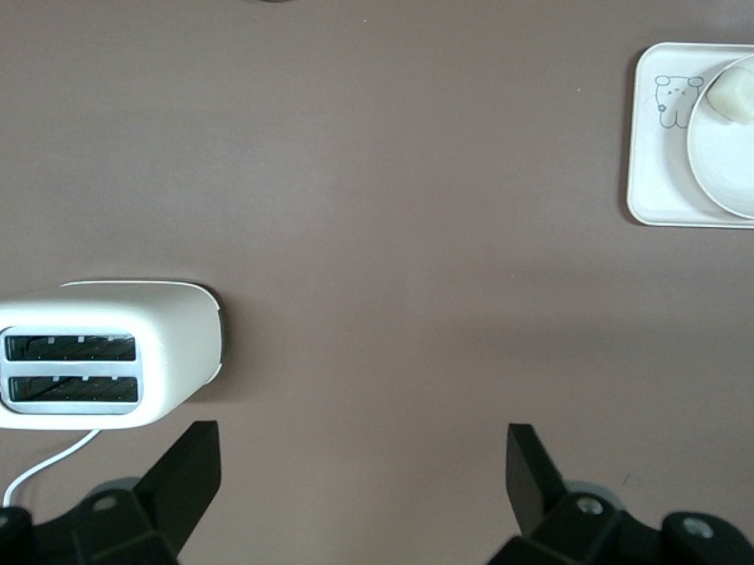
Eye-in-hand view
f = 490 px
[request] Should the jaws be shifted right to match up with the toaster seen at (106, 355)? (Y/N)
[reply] N
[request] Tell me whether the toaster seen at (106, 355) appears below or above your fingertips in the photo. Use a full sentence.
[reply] In the photo, the toaster seen at (106, 355) is above the fingertips.
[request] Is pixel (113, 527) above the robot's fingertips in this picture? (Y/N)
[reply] N.
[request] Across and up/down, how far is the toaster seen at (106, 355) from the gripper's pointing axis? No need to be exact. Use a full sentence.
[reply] The sideways and vertical offset from the gripper's axis to the toaster seen at (106, 355) is 0.29 m to the left and 0.06 m down.
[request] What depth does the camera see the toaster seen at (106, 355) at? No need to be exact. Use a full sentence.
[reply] Seen from the camera, the toaster seen at (106, 355) lies at a depth of 0.50 m.
